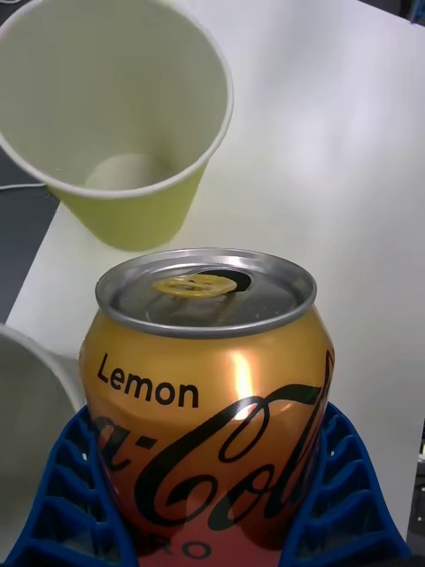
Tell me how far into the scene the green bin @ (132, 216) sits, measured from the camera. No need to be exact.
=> Somewhere near 319 mm.
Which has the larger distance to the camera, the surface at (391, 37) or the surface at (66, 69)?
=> The more distant is the surface at (391, 37).
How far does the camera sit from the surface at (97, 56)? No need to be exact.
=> About 359 mm from the camera.
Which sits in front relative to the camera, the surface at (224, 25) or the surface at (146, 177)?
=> Looks like the surface at (146, 177).
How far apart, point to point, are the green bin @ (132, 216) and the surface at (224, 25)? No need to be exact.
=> Close to 513 mm.
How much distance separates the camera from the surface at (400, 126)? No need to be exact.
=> 623 mm.
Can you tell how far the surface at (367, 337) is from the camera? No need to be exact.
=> Depth: 524 mm.
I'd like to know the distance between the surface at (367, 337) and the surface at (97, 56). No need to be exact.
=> 504 mm or so.
